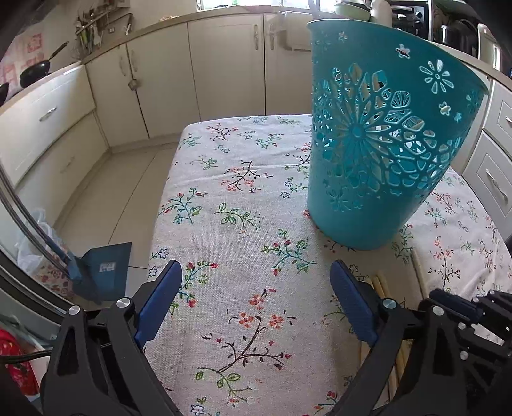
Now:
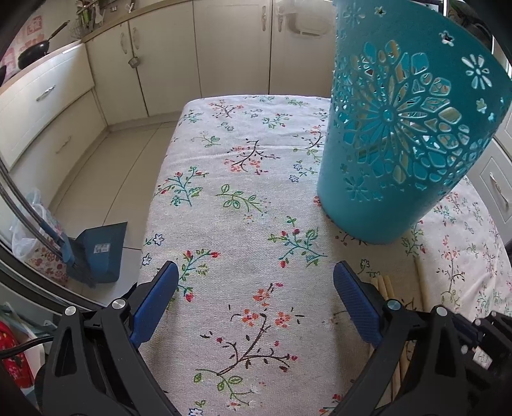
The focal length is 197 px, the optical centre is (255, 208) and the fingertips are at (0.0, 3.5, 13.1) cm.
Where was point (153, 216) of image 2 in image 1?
[158, 233]
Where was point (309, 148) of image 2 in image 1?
[300, 165]
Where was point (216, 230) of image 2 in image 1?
[214, 244]
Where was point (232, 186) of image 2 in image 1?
[229, 204]
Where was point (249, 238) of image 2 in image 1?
[244, 250]
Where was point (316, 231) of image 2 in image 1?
[306, 241]
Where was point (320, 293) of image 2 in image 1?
[310, 297]
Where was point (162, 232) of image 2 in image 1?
[166, 247]
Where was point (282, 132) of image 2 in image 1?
[274, 151]
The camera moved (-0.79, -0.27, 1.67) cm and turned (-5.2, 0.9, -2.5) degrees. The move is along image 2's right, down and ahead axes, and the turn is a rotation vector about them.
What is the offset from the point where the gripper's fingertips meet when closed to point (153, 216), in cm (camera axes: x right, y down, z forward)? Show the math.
In image 1: (158, 233)
Lens distortion: too large to triangulate
Estimated depth ~ 14.7 cm
Right of the camera ~ -8.4 cm
Down from the camera ~ 0.7 cm
From the fingertips = (right, down, depth) - fingertips = (-8.4, 0.7, 14.7) - (0.0, 3.5, 13.1) = (-8.4, -2.8, 1.6) cm
Is that point where the fingertips would close? no
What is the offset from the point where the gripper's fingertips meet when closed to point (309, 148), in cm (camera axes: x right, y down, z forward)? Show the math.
In image 1: (300, 165)
Lens distortion: small
Corrected for the turn = (300, 165) rotated by (5.2, -0.9, 2.5) degrees = (300, 148)
Shift in x = 300 - 309 = -9 px, too small to triangulate
Estimated depth ~ 20.9 cm
Right of the camera ~ 6.1 cm
Down from the camera ~ -6.7 cm
From the fingertips = (right, down, depth) - fingertips = (6.1, -6.7, 20.9) - (0.0, 3.5, 13.1) = (6.1, -10.2, 7.8) cm
Is that point where the fingertips would close? no
